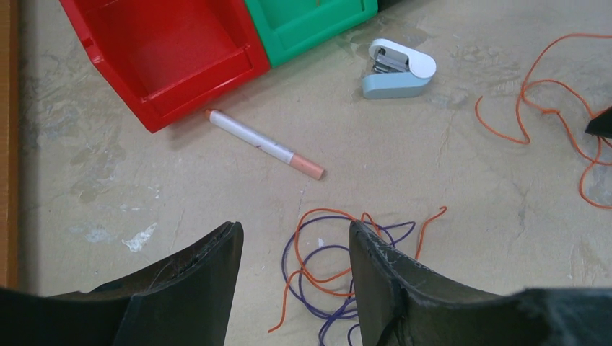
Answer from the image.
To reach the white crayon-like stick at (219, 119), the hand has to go left.
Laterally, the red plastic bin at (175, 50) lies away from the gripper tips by 12.9 cm to the left.
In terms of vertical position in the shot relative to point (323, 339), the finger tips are further up.
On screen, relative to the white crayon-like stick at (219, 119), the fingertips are lower.
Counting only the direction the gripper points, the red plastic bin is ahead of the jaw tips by 22.1 cm.
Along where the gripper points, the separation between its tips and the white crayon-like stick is 14.9 cm.
